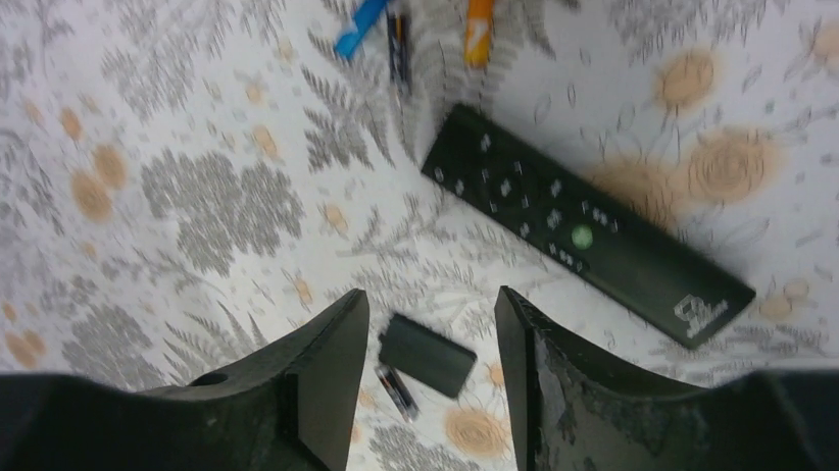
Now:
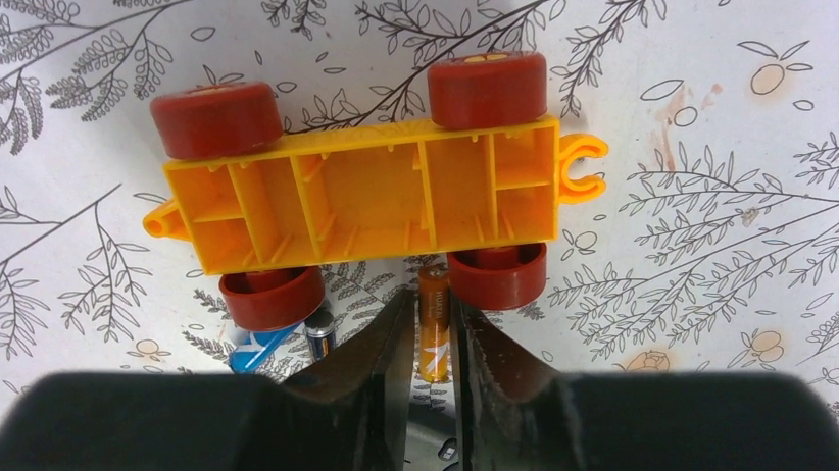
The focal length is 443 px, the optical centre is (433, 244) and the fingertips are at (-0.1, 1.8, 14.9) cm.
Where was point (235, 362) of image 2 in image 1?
[341, 46]
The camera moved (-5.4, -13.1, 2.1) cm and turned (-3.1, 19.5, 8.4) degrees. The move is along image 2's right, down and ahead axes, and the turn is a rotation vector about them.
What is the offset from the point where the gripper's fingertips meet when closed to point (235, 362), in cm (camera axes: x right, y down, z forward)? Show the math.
Match in image 1: (341, 46)
Lens distortion: small
Without the rotation = (341, 46) rotated by (3.1, -19.5, -8.4) degrees = (121, 13)
Parallax in y = 13 − 362 = -349 px
Pixels from centre = 13 − 244 = -231 px
Depth = (focal length × move down − pixels from centre × move ahead) / parallax = (443 × (-13.1) − (-231) × 2.1) / (-349) = (-5803.3 − (-485.1)) / (-349) = -5318.2 / (-349) = 15.2 cm
Right of the camera = (x − centre x) × depth / focal length = (235 − 433) × 15.2 / 443 = -6.8 cm
Down from the camera = (y − centre y) × depth / focal length = (362 − 244) × 15.2 / 443 = 4.0 cm
From the fingertips = (right, down, depth) − fingertips = (-6.8, 4.0, 15.2) − (-0.1, 1.8, 14.9) = (-6.7, 2.2, 0.3) cm
Between the fingers? no
